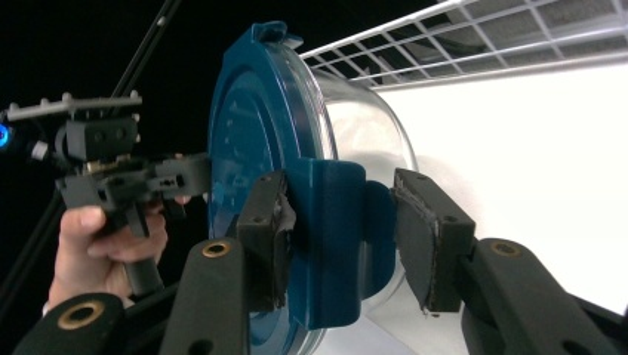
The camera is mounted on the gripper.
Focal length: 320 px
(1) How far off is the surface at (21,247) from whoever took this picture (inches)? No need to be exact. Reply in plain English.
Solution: In camera coordinates, the surface at (21,247) has a depth of 35 inches.
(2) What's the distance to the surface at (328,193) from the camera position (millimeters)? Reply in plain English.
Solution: Looking through the camera, the surface at (328,193) is about 87 millimeters away.
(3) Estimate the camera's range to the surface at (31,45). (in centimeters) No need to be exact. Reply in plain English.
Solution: The distance between the lens and the surface at (31,45) is 87 centimeters.
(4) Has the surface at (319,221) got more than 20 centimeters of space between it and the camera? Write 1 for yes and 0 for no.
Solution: 0
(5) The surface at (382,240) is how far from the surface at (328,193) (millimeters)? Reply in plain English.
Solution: From the surface at (328,193) to the surface at (382,240) it is 27 millimeters.
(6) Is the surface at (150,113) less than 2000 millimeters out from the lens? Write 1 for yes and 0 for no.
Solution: 1
